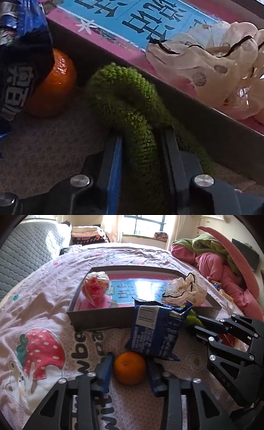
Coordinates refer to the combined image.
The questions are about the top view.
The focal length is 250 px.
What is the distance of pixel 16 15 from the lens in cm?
9.1

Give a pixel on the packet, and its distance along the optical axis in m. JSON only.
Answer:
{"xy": [9, 54], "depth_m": 0.086}

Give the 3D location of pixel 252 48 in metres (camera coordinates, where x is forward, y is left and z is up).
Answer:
(0.129, -0.070, 0.033)

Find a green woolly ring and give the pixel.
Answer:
(125,86)

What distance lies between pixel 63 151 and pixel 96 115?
0.031 meters

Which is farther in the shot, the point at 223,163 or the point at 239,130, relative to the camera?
the point at 223,163

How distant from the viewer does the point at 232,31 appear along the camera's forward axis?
0.545ft

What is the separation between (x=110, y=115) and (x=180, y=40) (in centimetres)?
8.2

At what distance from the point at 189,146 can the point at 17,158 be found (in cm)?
8.9

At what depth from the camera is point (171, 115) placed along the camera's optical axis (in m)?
0.122

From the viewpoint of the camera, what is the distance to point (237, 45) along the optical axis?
0.131 metres

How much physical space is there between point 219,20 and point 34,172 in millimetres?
239

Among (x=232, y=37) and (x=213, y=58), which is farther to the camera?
(x=232, y=37)

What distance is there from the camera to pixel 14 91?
0.096m

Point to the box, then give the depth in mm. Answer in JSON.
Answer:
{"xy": [226, 126], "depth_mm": 122}

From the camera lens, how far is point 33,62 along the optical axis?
0.306ft

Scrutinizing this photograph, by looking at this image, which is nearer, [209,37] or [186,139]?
[186,139]

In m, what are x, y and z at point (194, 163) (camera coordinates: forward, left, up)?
(0.095, -0.025, -0.023)

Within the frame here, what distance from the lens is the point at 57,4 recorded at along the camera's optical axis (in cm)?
18.9

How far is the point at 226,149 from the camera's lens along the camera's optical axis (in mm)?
133
